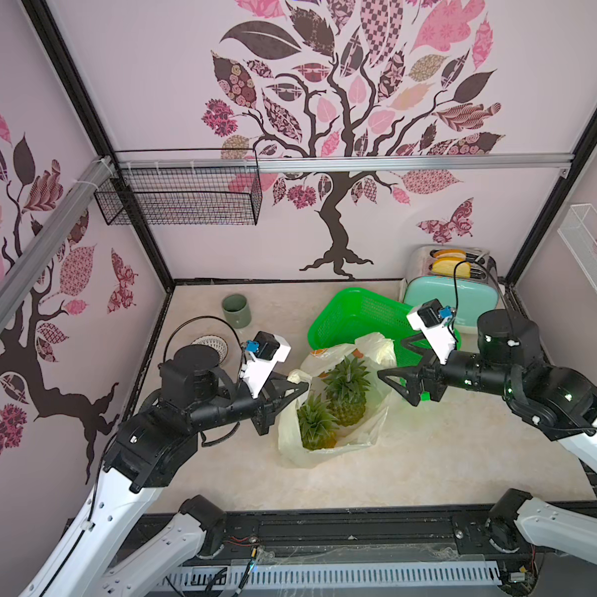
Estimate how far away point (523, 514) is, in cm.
63.2
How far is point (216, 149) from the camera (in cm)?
92.3
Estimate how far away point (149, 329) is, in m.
1.168
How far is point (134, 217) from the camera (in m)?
1.027
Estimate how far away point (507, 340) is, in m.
0.456
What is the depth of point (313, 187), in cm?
102.3
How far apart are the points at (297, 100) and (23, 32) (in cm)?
53.3
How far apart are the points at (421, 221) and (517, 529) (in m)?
0.816
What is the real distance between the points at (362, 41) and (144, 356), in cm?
101.0
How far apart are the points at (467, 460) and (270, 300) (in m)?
0.729
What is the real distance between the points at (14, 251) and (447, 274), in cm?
97.7
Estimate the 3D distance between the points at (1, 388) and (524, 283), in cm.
140.4
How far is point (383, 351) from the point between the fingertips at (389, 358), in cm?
4.1
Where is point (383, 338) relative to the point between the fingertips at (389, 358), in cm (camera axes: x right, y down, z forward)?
-1.4, -3.6, -1.5
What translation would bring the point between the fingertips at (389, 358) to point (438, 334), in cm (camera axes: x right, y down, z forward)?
5.1, -4.8, -10.5
